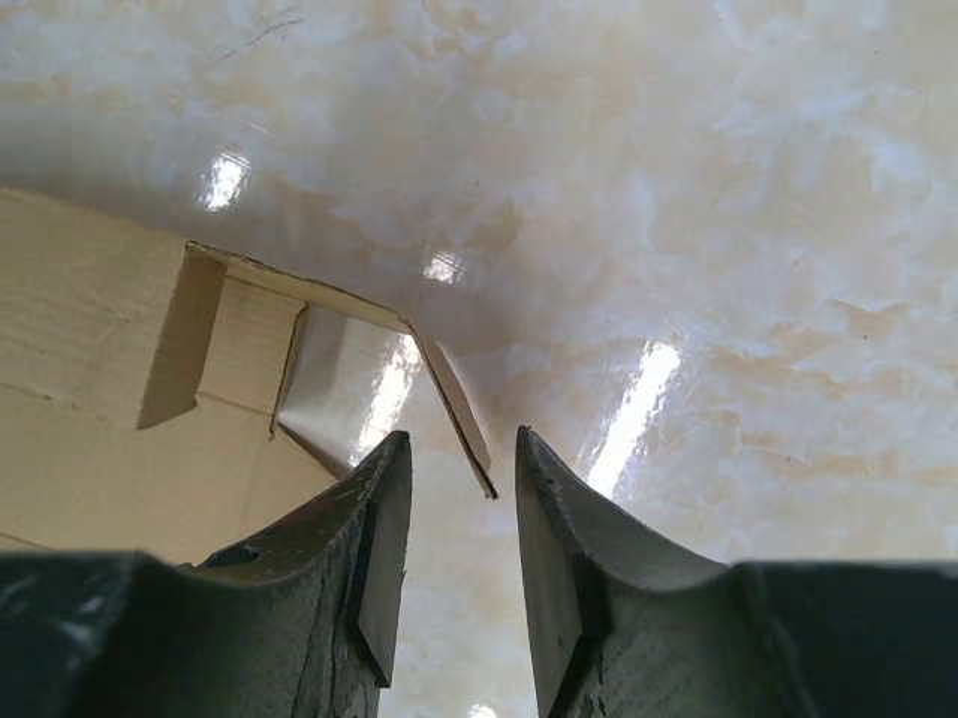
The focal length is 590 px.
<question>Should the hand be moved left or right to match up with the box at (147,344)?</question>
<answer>Left, that's it.</answer>
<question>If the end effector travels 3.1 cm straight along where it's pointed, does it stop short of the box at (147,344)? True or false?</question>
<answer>False.</answer>
